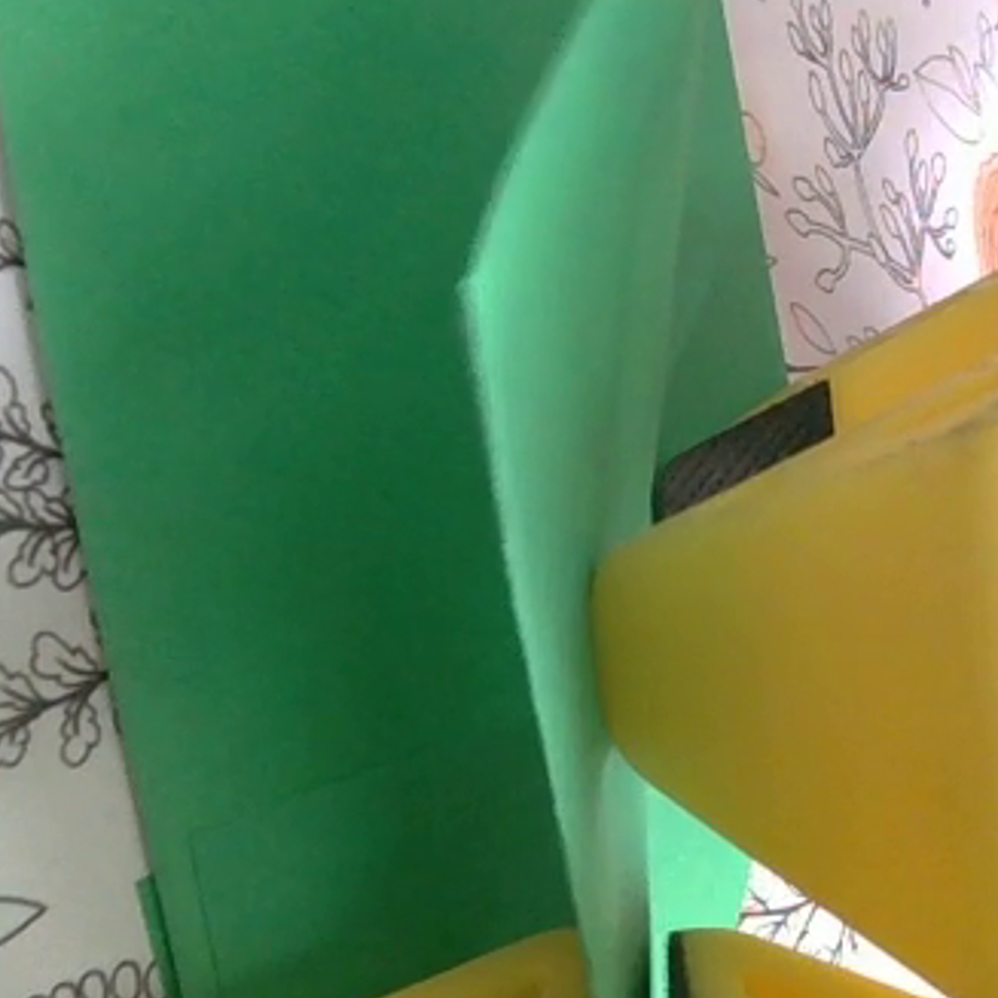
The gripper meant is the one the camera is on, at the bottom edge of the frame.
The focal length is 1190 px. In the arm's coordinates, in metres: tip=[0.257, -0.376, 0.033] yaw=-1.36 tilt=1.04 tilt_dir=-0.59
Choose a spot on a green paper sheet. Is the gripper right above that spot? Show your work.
Green paper sheet: at (279, 273)
Spot straight below the gripper: (646, 980)
Offset right in the picture ~ -0.027 m
Offset up in the picture ~ 0.055 m
Picture right, in the arm's axes = (cos(yaw), sin(yaw)) = (cos(-1.36), sin(-1.36)) = (0.209, -0.978)
Picture up, in the arm's axes = (-sin(yaw), cos(yaw)) = (0.978, 0.209)
Move = offset right * picture right + offset up * picture up = -0.027 * (0.209, -0.978) + 0.055 * (0.978, 0.209) = (0.048, 0.038) m
Goal = tip + move = (0.257, -0.376) + (0.048, 0.038) = (0.305, -0.338) m
Distance to move = sqrt(0.048**2 + 0.038**2) = 0.061 m
Lined up (within 0.02 m)? 0.061 >= 0.02, so no
